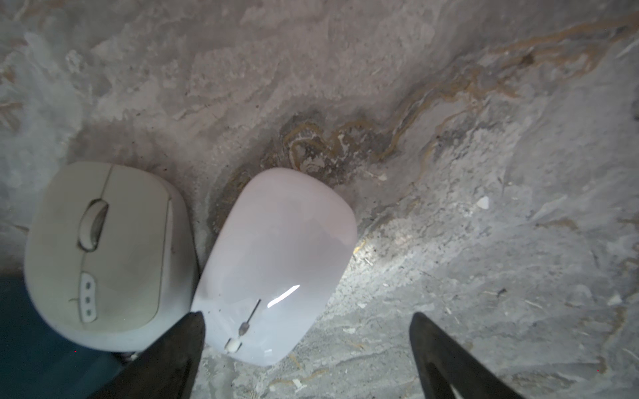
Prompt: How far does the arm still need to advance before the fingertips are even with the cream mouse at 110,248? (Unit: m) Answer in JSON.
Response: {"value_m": 0.009}

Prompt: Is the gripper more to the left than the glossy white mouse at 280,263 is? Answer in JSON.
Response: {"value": false}

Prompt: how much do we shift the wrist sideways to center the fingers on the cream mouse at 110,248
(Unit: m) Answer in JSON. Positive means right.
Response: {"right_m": -0.080}

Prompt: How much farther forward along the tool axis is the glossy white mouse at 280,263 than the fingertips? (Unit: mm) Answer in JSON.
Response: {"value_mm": 9}

